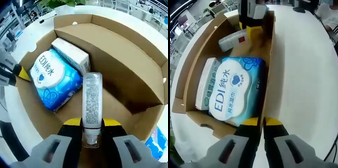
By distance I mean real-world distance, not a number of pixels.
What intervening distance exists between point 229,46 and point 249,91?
0.375 feet

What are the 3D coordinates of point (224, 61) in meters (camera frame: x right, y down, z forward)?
(-0.064, -0.049, 0.144)

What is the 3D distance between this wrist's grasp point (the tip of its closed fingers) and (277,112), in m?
0.049

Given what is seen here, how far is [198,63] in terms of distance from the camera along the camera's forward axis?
12.6 centimetres

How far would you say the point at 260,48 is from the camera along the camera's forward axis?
0.188 m

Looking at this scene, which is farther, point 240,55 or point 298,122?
point 240,55

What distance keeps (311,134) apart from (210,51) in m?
0.327

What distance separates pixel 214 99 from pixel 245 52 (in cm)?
15.1

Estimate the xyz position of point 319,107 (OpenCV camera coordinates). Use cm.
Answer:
(16.0, 5.8, 12.0)

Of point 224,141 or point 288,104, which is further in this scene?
point 288,104

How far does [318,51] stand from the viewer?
0.152 m

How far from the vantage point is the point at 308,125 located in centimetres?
11.8

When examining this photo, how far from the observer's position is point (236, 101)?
108 millimetres

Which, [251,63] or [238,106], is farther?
[251,63]

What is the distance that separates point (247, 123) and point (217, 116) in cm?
6.4

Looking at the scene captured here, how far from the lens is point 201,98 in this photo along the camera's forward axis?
12.3 cm

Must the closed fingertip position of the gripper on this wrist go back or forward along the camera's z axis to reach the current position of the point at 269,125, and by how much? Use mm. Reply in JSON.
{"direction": "back", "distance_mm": 44}

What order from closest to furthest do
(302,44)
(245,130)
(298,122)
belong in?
1. (245,130)
2. (298,122)
3. (302,44)

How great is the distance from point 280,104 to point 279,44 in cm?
16.9

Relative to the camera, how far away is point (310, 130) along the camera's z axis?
0.369ft

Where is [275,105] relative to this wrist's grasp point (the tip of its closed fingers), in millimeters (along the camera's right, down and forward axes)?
(38, -7, 29)

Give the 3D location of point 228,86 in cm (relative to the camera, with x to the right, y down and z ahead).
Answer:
(-4.2, 0.5, 11.6)

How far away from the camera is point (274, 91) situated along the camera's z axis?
6.29 inches

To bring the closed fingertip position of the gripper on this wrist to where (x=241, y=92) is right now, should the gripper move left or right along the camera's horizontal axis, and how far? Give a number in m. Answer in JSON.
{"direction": "left", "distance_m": 0.027}

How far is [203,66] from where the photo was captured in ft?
0.466

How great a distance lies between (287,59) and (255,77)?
0.368 ft

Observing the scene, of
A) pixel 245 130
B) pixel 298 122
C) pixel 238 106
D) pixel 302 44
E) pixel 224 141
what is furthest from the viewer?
pixel 302 44
